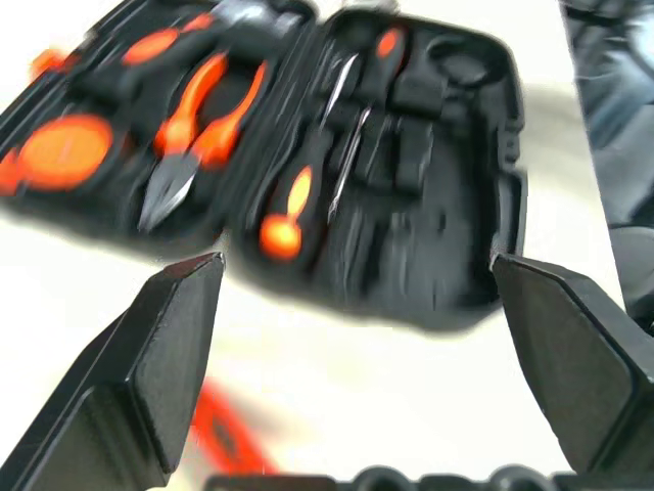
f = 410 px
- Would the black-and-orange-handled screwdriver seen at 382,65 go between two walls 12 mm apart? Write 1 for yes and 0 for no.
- 0
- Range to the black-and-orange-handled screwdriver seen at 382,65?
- 11.3 in
